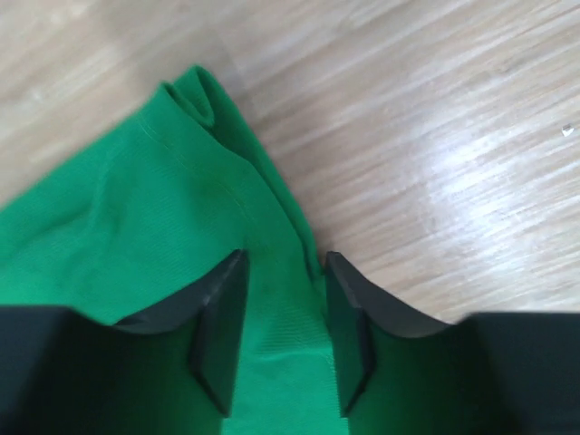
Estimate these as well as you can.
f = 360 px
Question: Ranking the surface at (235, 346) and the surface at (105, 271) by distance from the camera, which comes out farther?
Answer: the surface at (105, 271)

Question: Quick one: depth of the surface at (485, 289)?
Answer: 149 mm

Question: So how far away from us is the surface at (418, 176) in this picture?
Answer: 140 mm

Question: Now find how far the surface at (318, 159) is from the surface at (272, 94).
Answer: 31 mm

